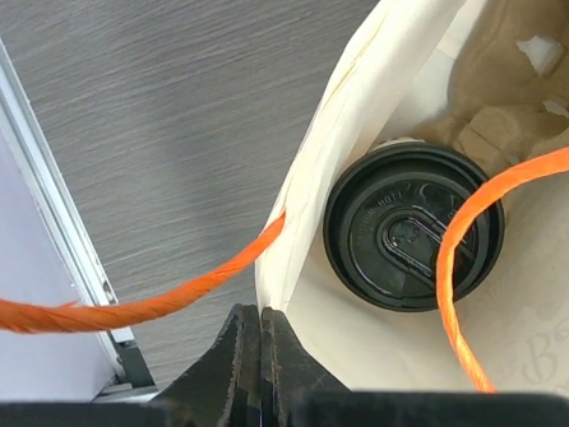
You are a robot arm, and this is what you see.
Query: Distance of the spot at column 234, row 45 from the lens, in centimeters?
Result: around 36.5 cm
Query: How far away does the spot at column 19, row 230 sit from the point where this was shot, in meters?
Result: around 0.450 m
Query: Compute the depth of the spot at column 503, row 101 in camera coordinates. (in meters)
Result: around 0.303 m
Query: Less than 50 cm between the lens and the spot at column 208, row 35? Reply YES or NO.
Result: YES
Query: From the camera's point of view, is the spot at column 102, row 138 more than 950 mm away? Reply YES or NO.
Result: NO
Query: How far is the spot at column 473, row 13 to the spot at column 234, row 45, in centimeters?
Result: around 16.0 cm
